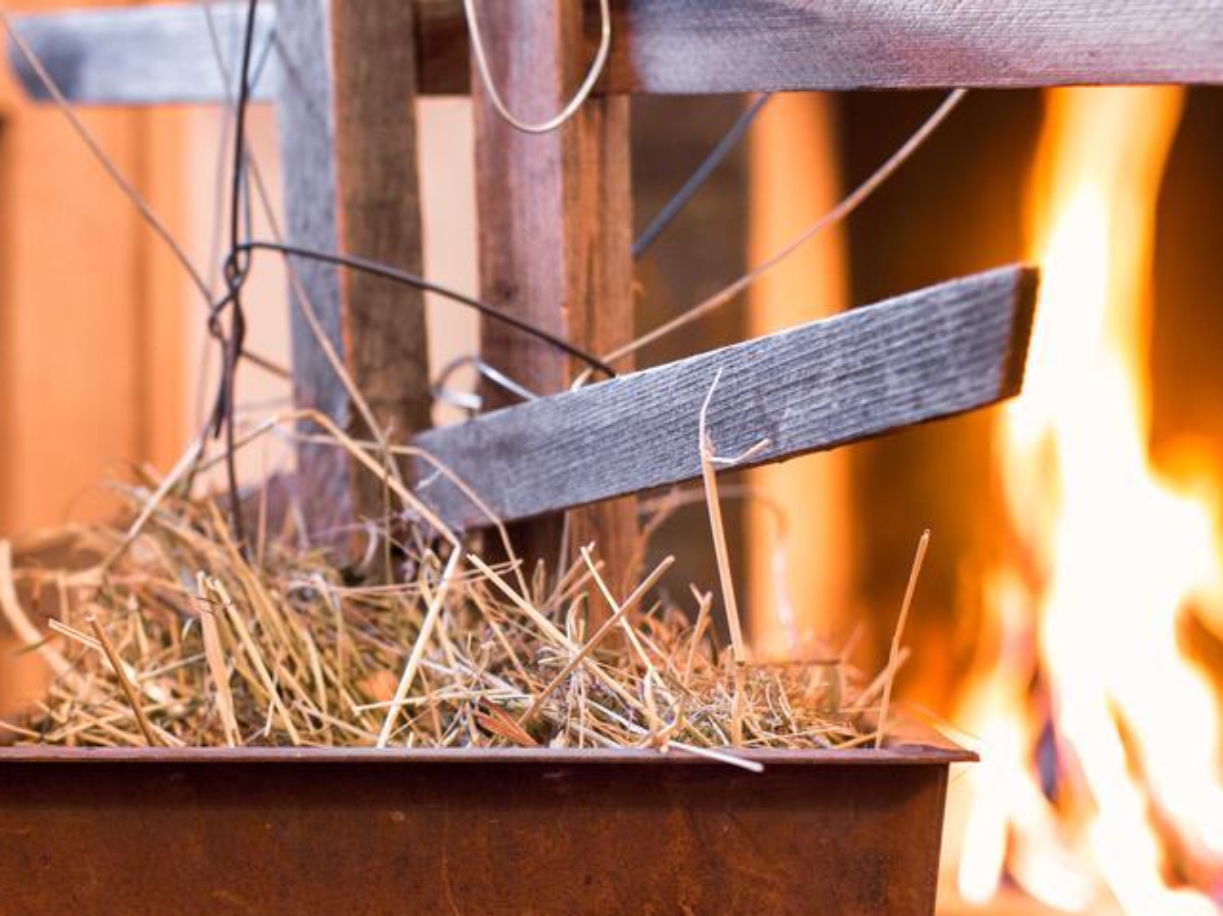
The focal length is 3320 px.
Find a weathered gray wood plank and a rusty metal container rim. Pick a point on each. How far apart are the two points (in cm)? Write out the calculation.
Weathered gray wood plank: at (743, 408), depth ≈ 89.5 cm
Rusty metal container rim: at (545, 758), depth ≈ 86.7 cm
Offset across the image ≈ 10.7 cm
Depth offset = 89.5 - 86.7 = 2.8 cm
Straight-line distance = √(offset across the image² + depth offset²) = √(10.7² + 2.8²) = 11.1 cm
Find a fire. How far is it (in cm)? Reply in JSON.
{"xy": [1136, 610], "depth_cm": 176.9}
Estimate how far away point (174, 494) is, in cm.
107.2
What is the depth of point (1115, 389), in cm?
179.8
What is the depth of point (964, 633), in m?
1.89
